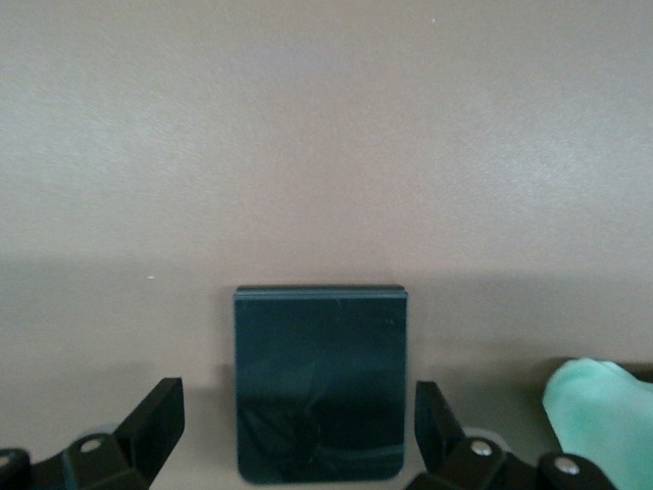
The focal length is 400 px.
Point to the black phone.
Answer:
[320,379]

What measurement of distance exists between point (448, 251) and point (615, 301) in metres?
0.084

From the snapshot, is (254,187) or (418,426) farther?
(254,187)

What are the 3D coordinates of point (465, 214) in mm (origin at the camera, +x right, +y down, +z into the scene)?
(61, -14, 177)

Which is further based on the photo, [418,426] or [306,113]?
[306,113]

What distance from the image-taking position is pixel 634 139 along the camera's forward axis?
0.178 m

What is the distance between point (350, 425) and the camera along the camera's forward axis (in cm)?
16.5

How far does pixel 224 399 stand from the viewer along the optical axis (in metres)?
0.177

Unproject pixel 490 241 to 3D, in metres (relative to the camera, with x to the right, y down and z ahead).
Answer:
(0.073, -0.002, 0.178)

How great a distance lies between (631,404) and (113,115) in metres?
0.235

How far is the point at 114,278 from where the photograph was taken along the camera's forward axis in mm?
170

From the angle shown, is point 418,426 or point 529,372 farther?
point 529,372

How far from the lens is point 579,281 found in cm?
18.1

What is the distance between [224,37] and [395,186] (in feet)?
0.317

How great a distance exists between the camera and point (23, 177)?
16.5 cm

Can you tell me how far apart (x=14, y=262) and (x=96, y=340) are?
4.7 centimetres

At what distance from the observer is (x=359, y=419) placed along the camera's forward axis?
0.165m

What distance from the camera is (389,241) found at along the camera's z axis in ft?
0.577
